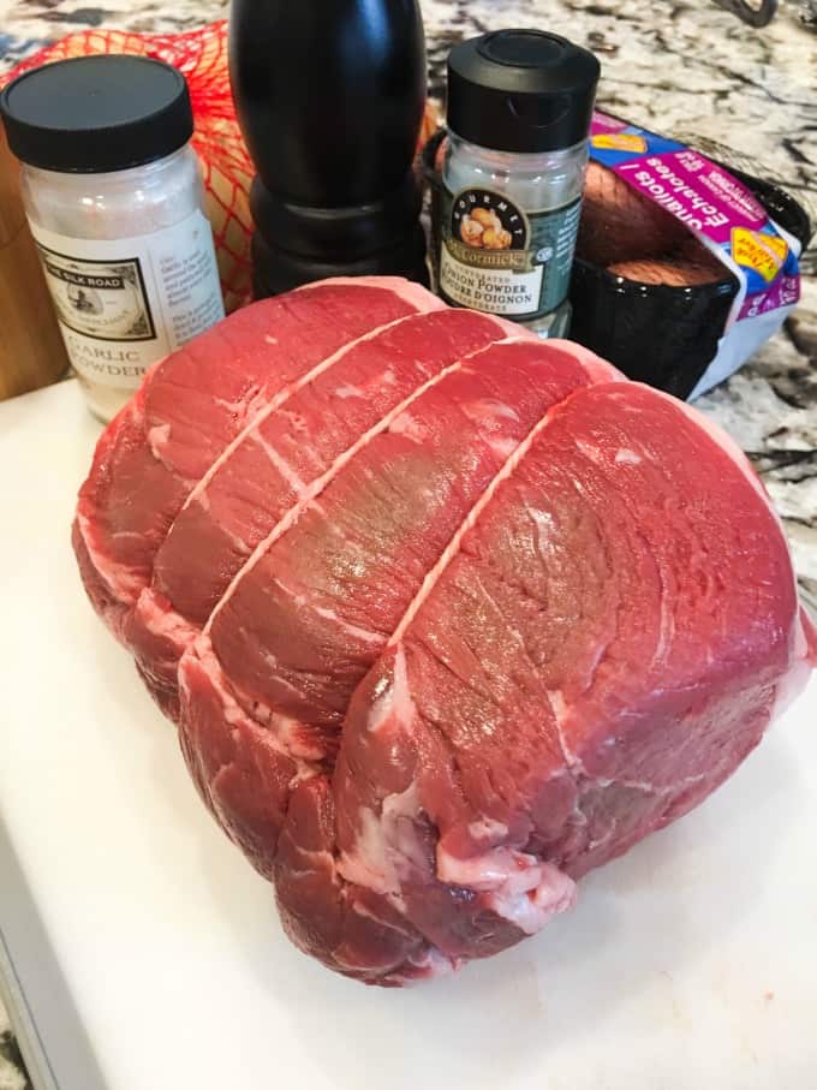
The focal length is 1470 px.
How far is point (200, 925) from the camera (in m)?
0.42
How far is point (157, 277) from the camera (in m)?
0.48
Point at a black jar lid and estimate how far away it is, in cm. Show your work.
Position in the image: (522, 91)
Edge pixels: (448, 89), (595, 94)
Size in pixels = sqrt((595 - 448)^2 + (94 - 89)^2) = 147 px
Physical size ≈ 4.6 cm
Distance = focal length * physical size / size in pixels = 1470 * 4.6 / 147 = 46.0 cm
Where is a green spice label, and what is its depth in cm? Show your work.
Position in the image: (505, 254)
Edge pixels: (442, 237), (570, 270)
Size in pixels = sqrt((570 - 442)^2 + (270 - 237)^2) = 132 px
Physical size ≈ 4.4 cm
Distance = focal length * physical size / size in pixels = 1470 * 4.4 / 132 = 49.0 cm
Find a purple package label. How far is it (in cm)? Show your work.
Position in the image: (705, 210)
Edge pixels: (597, 112), (799, 295)
Size in pixels = sqrt((799 - 597)^2 + (295 - 112)^2) = 273 px
Physical size ≈ 9.5 cm
Distance = focal length * physical size / size in pixels = 1470 * 9.5 / 273 = 51.2 cm
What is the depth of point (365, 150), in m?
0.49
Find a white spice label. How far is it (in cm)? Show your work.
Position in the image: (130, 297)
Edge pixels: (60, 321), (216, 268)
Size in pixels = sqrt((216 - 60)^2 + (321 - 268)^2) = 165 px
Physical size ≈ 5.5 cm
Distance = focal length * physical size / size in pixels = 1470 * 5.5 / 165 = 49.0 cm
